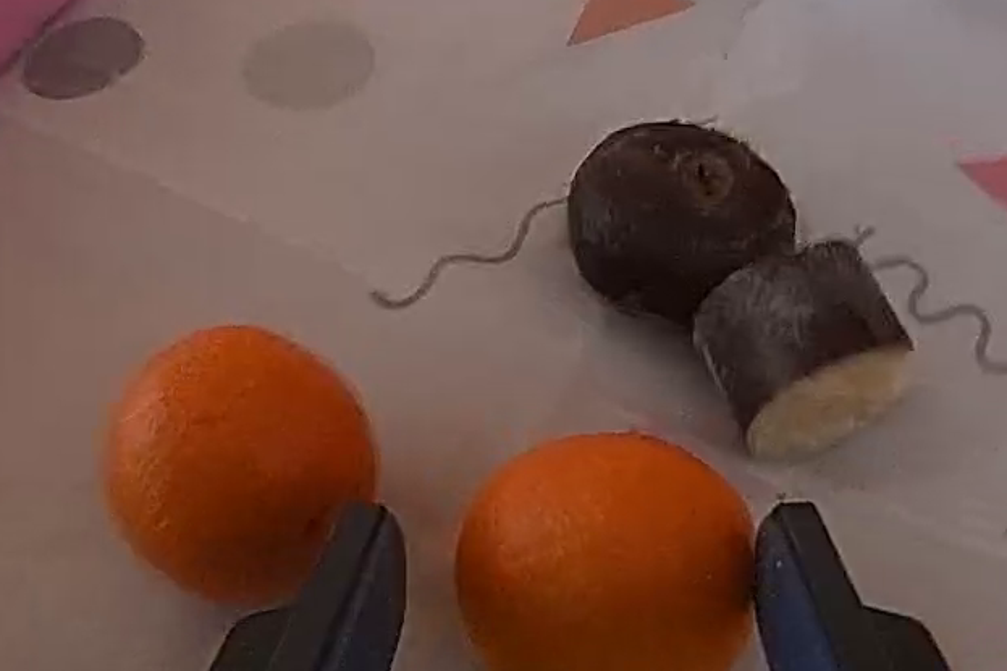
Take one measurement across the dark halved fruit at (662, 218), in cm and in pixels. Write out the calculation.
True size ≈ 4.0 cm
Endpoints: (583, 277), (753, 152)
Size in pixels = √((753 − 583)² + (277 − 152)²) = 211 px
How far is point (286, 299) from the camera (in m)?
0.17
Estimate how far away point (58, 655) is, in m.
0.13
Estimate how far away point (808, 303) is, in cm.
14.9
